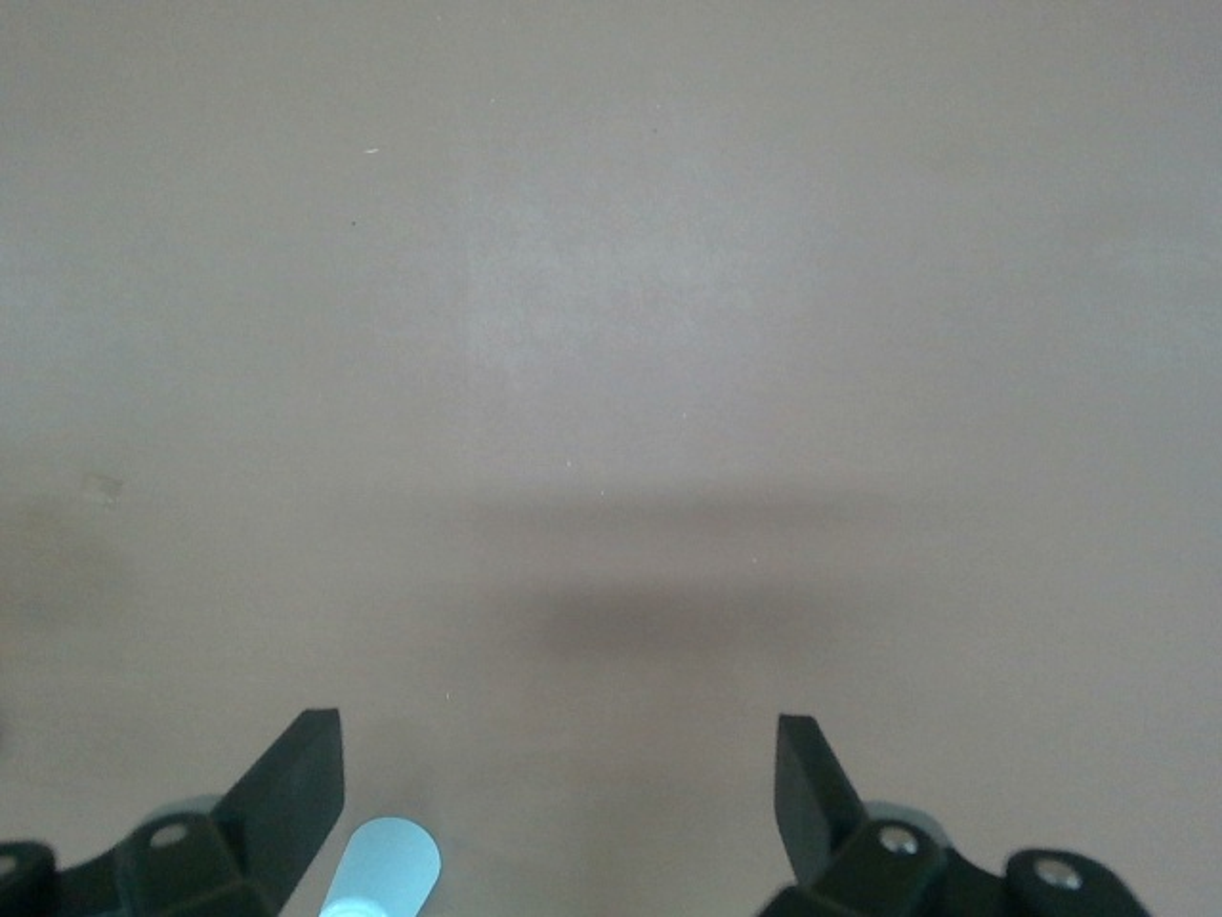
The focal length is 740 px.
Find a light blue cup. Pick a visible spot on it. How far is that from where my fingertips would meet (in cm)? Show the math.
Where the fingertips would meet: pixel (567, 730), depth ≈ 16.4 cm
Light blue cup: pixel (382, 870), depth ≈ 53.2 cm
Ahead = object depth - fingertip depth = 53.2 - 16.4 = 36.8 cm
Right of the fingertips ≈ -15.8 cm
Down from the fingertips ≈ 23.7 cm
Straight-line distance = √(ahead² + right² + down²) = √(36.8² + (-15.8)² + 23.7²) = 46.5 cm
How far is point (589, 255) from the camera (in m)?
0.53
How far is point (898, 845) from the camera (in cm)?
10.3
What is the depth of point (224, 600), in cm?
56.0
